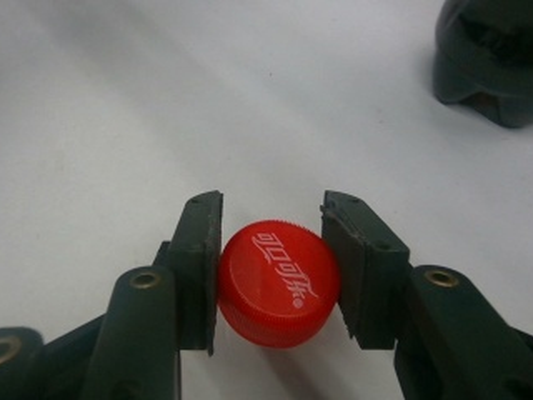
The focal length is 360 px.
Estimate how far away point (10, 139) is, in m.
0.16
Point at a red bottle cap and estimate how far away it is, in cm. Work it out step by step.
Position in the image: (277, 280)
Endpoints: (278, 220), (278, 347)
Size in the image = 347 - 220 = 127 px
Real size: about 2.9 cm
Distance = focal length * real size / size in the image = 360 * 2.9 / 127 = 8.2 cm
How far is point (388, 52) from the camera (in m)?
0.17
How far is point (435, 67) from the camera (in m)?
0.15
